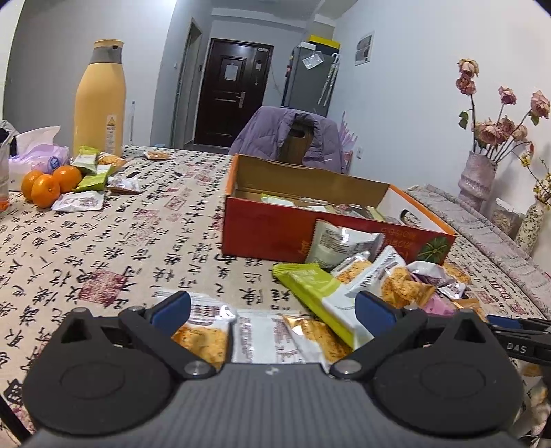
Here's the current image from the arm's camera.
- Can you see the green bar wrapper?
= Yes.
- Camera distance of the spot at pixel <372, 203>? Use m. No need to be exact. Leave out the unit.
= 0.5
- What's the camera's distance to the spot at pixel <258, 12>? Use m. No need to be exact. Leave out the unit.
= 3.3
